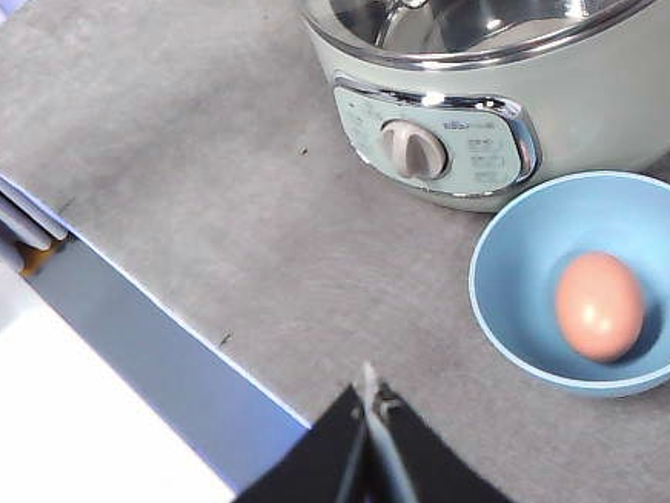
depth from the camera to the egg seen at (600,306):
334 mm
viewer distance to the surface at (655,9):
306 mm
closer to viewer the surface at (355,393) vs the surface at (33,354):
the surface at (355,393)
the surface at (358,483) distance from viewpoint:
109 mm
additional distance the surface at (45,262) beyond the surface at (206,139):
1133 mm
